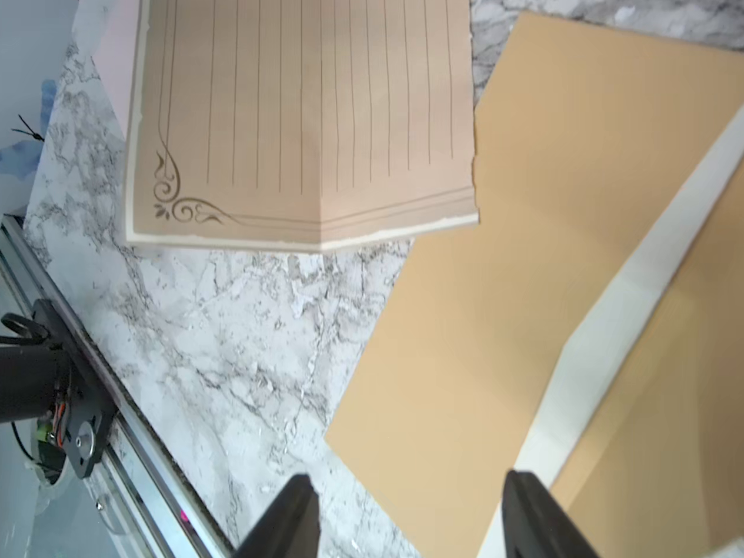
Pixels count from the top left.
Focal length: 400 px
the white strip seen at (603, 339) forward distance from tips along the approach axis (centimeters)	6
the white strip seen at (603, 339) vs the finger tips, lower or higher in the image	higher
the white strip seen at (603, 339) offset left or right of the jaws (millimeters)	75 right
